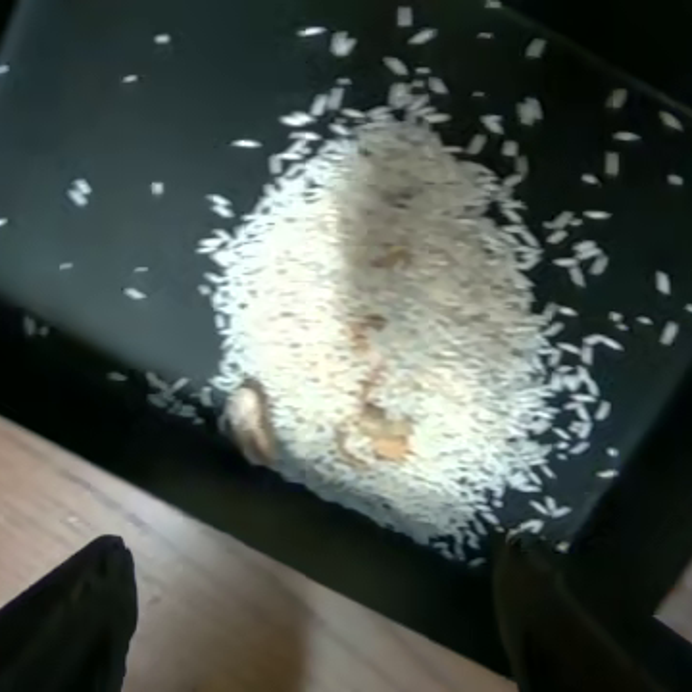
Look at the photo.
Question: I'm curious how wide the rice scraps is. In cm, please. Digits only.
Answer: 10.7

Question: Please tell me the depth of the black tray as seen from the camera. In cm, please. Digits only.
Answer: 20.4

